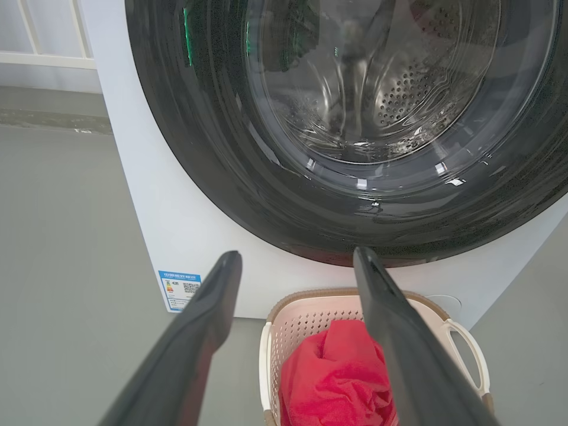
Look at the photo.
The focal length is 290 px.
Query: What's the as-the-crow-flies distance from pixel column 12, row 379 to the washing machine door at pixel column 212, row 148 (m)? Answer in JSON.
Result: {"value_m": 0.491}
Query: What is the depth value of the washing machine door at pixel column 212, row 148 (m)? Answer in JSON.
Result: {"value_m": 0.290}
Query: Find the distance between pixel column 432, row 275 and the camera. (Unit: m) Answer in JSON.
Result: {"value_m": 0.436}
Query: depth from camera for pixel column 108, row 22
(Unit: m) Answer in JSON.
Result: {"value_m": 0.254}
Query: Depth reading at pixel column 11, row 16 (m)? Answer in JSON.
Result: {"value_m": 0.892}
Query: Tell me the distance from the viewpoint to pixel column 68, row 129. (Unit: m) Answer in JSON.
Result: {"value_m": 0.999}
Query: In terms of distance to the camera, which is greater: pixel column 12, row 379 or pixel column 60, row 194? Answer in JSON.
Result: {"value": "pixel column 60, row 194"}
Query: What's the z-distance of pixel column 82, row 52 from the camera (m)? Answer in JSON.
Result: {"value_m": 0.963}
